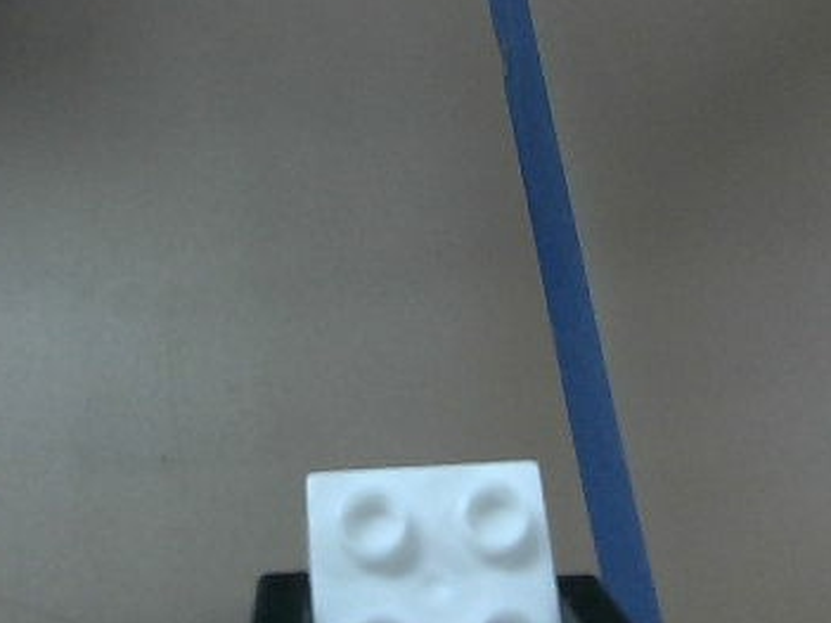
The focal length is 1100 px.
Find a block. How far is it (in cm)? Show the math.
Position in the image: (434, 591)
Edge pixels: (314, 604), (555, 590)
Span in pixels = sqrt((555 - 314)^2 + (604 - 590)^2) = 241 px
Physical span: about 3.1 cm
Distance = focal length * physical span / span in pixels = 1100 * 3.1 / 241 = 14.1 cm
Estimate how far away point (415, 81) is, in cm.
27.5
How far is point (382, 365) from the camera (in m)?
0.243
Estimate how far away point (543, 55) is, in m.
0.276
